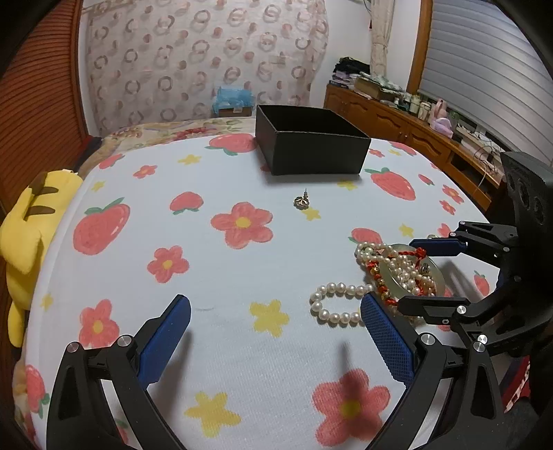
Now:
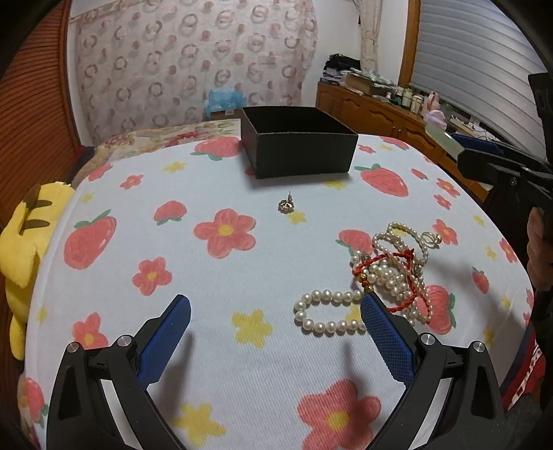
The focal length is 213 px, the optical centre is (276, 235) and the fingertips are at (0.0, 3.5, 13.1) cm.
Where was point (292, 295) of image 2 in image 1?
[308, 287]
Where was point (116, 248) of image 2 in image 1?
[130, 235]
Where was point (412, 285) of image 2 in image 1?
[419, 283]
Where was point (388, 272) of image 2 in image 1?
[398, 269]
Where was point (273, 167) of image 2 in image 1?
[289, 165]
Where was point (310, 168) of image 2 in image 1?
[323, 167]
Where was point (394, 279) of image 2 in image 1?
[403, 276]
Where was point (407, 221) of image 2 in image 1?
[414, 224]
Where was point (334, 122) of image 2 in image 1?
[348, 125]
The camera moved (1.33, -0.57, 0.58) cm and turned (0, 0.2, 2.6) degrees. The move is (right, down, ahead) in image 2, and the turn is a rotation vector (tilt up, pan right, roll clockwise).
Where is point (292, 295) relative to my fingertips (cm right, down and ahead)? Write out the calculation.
Match in image 1: (308, 287)
Lens distortion: small
Corrected for the turn = (308, 287) rotated by (0, -0.2, -2.6) degrees = (310, 285)
Disparity in x = 310 - 292 = 18 px
Pixels from centre = 310 - 276 = 34 px
Depth = (focal length · move right - pixels from centre · move ahead) / disparity = (213 · 1.33 - 34 · 0.58) / 18 = (283.29 - 19.72) / 18 = 263.57 / 18 = 14.6 cm
Right of the camera = (x - centre x) · depth / focal length = (292 - 276) · 14.6 / 213 = 1.1 cm
Down from the camera = (y - centre y) · depth / focal length = (295 - 235) · 14.6 / 213 = 4.1 cm
Offset = (right, down, depth) - fingertips = (1.1, 4.1, 14.6) - (0.0, 3.5, 13.1) = (1.1, 0.6, 1.5) cm
Between the fingers? maybe
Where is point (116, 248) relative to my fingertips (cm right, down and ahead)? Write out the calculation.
Match in image 1: (130, 235)
Lens distortion: too large to triangulate
Estimated depth ≈ 16.1 cm
Right of the camera ≈ -15.2 cm
Down from the camera ≈ 1.2 cm
Offset = (right, down, depth) - fingertips = (-15.2, 1.2, 16.1) - (0.0, 3.5, 13.1) = (-15.2, -2.3, 3.0) cm
Between the fingers? no
